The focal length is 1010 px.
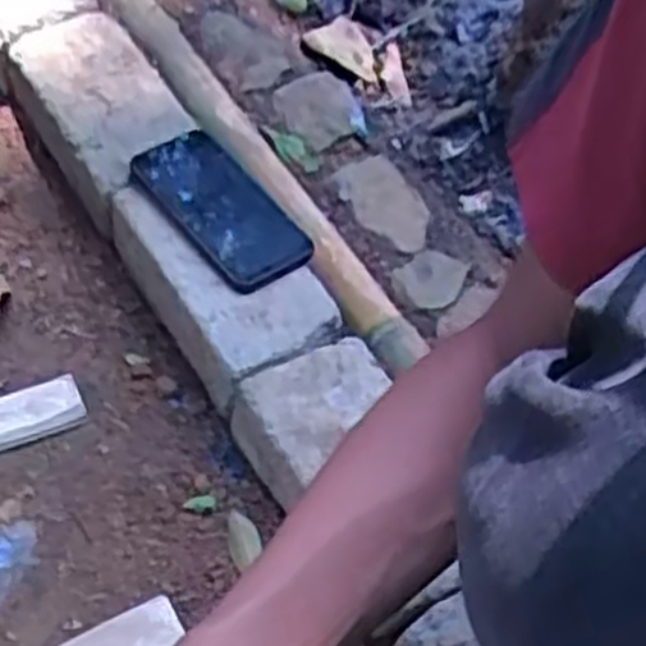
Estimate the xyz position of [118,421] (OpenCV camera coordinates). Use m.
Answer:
(-0.164, 0.079, 0.795)

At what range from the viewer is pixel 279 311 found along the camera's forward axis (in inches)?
31.13

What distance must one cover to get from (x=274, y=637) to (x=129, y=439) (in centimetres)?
40.8

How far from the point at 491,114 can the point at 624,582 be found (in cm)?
103.3

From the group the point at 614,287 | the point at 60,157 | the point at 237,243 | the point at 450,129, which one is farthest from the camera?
the point at 450,129

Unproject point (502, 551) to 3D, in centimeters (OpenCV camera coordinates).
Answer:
(4.0, 5.2, 22.7)

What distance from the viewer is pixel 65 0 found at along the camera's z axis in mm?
972

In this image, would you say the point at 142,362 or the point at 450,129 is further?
the point at 450,129

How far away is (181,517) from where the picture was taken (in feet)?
2.454

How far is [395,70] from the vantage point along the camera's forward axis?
1.182 metres

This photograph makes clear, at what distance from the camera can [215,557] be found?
73.1cm

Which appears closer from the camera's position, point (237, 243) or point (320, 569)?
point (320, 569)

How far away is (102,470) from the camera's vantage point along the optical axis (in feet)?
2.522

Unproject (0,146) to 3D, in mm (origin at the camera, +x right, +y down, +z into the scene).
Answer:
(-306, -165, 967)

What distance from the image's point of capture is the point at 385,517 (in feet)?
1.397

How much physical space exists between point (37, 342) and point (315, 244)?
24.6 cm

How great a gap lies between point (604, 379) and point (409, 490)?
0.683 feet

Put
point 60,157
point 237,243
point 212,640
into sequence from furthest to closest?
point 60,157 > point 237,243 > point 212,640

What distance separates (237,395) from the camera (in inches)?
29.85

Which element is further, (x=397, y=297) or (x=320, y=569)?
(x=397, y=297)

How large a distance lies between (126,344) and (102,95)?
222mm

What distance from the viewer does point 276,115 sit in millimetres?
964

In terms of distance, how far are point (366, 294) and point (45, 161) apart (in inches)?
13.07
